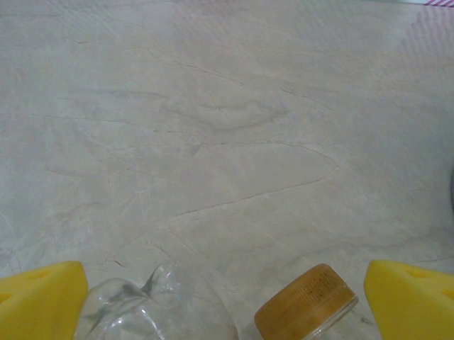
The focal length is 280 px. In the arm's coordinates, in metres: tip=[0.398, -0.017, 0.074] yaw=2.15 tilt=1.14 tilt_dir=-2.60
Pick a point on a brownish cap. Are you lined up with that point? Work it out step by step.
Brownish cap: at (282, 311)
Spot straight below the gripper: (216, 312)
Offset right in the picture: about 0.024 m
Offset up in the picture: about -0.007 m
Picture right, in the arm's axes = (cos(yaw), sin(yaw)) = (cos(2.15), sin(2.15)) = (-0.547, 0.837)
Picture up, in the arm's axes = (-sin(yaw), cos(yaw)) = (-0.837, -0.547)
Move = offset right * picture right + offset up * picture up = 0.024 * (-0.547, 0.837) + (-0.007) * (-0.837, -0.547) = (-0.007, 0.024) m
Goal = tip + move = (0.398, -0.017) + (-0.007, 0.024) = (0.391, 0.007) m
Distance to move = sqrt((-0.007)^2 + 0.024^2) = 0.025 m
Lined up (within 0.02 m)? 0.025 >= 0.02, so no
